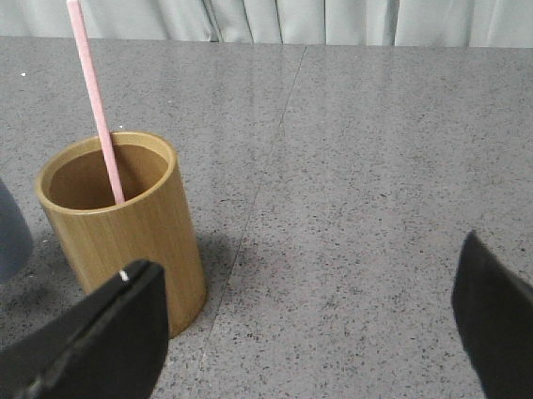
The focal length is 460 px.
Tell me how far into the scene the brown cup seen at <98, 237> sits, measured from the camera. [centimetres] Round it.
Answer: 26
